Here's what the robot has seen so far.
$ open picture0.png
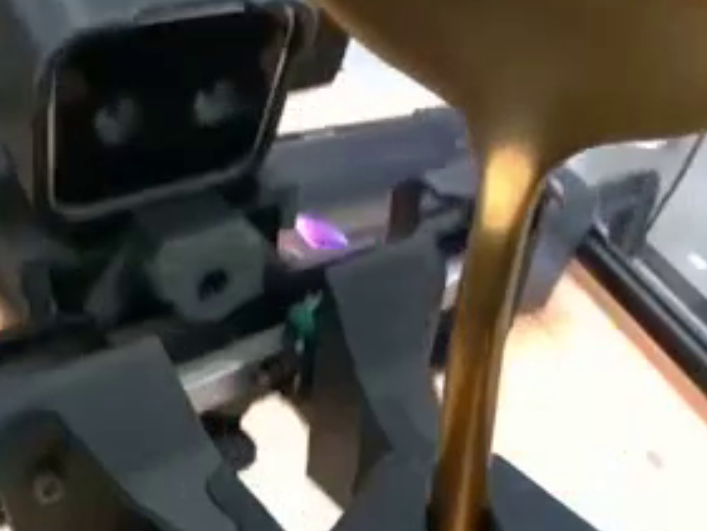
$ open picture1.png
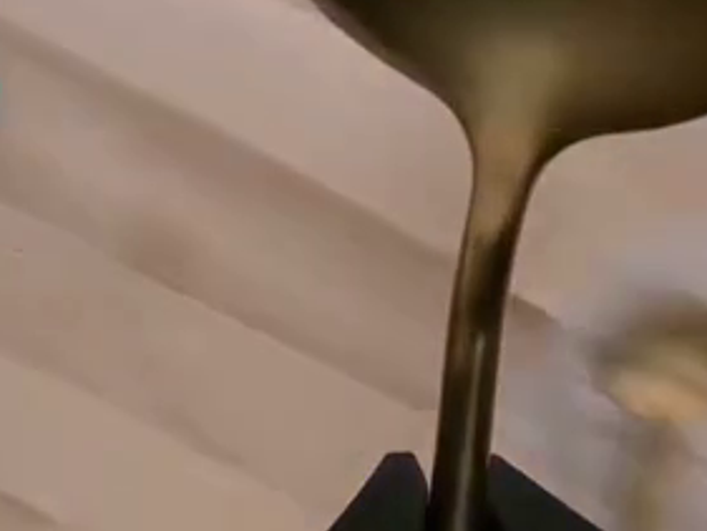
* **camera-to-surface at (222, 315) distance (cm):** 25.4
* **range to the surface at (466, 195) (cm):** 23.9
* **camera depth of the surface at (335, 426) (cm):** 25.4
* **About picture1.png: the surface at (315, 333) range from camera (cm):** 25.0
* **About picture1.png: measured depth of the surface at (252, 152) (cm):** 24.6
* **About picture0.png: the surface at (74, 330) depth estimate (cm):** 14.9
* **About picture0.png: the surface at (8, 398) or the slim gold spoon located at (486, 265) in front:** slim gold spoon located at (486, 265)
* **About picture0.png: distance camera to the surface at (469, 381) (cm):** 8.7
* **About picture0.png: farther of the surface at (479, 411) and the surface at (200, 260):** surface at (200, 260)
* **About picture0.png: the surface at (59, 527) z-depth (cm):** 13.6
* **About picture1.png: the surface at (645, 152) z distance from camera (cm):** 23.1
